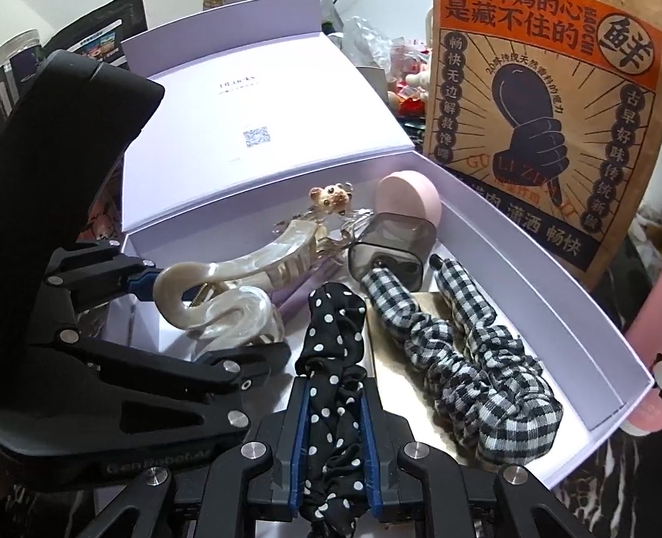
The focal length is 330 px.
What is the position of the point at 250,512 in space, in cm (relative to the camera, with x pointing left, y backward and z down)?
(1.9, -5.7, 5.5)

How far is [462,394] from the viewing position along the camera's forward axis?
99 millimetres

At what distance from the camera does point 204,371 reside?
0.104 metres

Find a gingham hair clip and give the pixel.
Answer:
[463,342]

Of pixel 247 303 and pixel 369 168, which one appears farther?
pixel 369 168

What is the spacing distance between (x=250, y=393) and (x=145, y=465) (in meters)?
0.094

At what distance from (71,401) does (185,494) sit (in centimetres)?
3.9

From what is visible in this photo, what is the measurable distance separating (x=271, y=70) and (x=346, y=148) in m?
0.129

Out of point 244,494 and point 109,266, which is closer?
point 244,494

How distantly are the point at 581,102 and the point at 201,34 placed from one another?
1.138ft

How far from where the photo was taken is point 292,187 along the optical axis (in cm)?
21.9

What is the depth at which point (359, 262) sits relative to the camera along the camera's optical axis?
192 mm

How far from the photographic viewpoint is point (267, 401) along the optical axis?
154 mm

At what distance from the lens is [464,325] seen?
0.132 m

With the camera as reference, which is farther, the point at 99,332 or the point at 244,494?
the point at 99,332

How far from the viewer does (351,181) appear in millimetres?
230

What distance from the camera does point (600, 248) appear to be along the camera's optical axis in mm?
151

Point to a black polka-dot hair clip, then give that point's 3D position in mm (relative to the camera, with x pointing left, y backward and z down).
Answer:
(333, 358), at (-1, -111, 31)

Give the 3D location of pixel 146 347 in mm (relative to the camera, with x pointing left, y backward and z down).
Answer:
(111, -169, 45)
